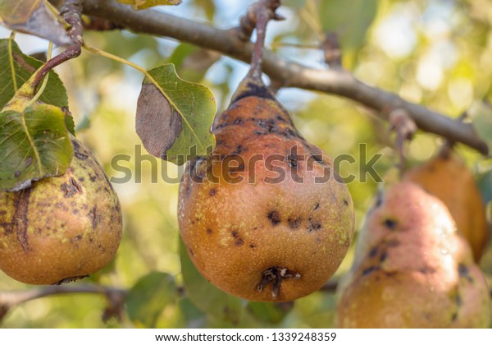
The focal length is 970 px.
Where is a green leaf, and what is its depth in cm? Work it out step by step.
Pixel: (175, 117)
Endpoints: (157, 67), (190, 158)
Size in the image = sqrt((190 - 157)**2 + (158 - 67)**2) = 97 px
Actual size ~ 3.5 cm
Distance from the camera = focal length * actual size / size in the image = 970 * 3.5 / 97 = 35.0 cm
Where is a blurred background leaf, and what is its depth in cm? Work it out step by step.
Pixel: (150, 298)
Endpoints: (134, 322), (167, 274)
Size in the image = sqrt((167 - 134)**2 + (322 - 274)**2) = 58 px
Actual size ~ 3.1 cm
Distance from the camera = focal length * actual size / size in the image = 970 * 3.1 / 58 = 51.8 cm
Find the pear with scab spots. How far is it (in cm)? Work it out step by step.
Pixel: (264, 203)
Endpoints: (257, 40), (281, 299)
Size in the image = sqrt((281 - 257)**2 + (299 - 40)**2) = 260 px
Actual size ~ 9.3 cm
Distance from the camera = focal length * actual size / size in the image = 970 * 9.3 / 260 = 34.7 cm
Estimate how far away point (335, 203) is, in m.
0.34
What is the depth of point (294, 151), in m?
0.35
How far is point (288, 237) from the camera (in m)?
0.34
